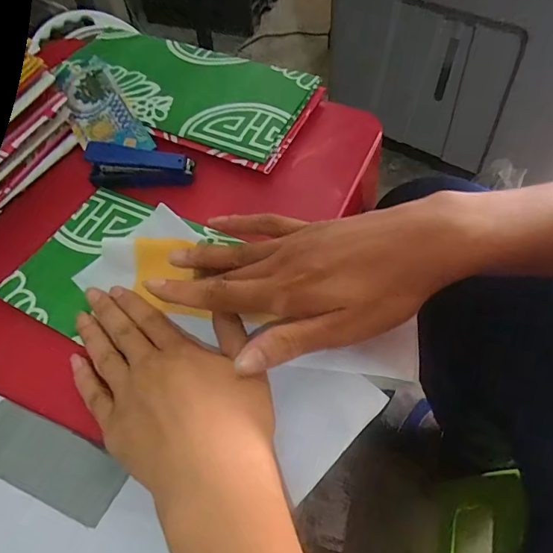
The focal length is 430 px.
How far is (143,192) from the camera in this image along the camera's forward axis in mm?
400

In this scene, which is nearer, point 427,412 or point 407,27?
point 427,412

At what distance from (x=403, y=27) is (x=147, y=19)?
100.7 cm

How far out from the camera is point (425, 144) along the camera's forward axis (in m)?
1.119

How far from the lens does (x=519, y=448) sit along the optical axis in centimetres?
63.1

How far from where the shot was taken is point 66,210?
1.372ft

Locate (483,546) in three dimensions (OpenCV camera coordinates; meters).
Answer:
(0.301, 0.394, 0.627)

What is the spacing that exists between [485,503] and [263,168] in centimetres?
59.7

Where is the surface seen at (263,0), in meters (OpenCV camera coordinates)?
(-0.042, -0.908, 1.414)

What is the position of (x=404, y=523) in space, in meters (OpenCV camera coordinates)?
(0.197, 0.378, 0.659)

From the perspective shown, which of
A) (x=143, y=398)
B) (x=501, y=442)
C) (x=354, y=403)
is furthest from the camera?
(x=501, y=442)

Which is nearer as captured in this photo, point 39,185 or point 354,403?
point 354,403

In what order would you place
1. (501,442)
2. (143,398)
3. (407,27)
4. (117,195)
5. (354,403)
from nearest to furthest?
(143,398), (354,403), (117,195), (501,442), (407,27)

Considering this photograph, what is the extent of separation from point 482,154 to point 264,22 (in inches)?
34.98

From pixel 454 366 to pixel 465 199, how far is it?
459 millimetres

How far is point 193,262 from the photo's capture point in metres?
0.311

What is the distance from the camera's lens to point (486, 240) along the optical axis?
0.807 ft

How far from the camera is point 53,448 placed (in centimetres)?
26.4

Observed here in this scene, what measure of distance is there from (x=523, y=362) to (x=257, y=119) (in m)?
0.502

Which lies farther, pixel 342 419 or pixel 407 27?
pixel 407 27

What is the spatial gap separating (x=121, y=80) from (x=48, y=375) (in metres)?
0.303

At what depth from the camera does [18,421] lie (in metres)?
0.278

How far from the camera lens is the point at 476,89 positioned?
92.2 cm
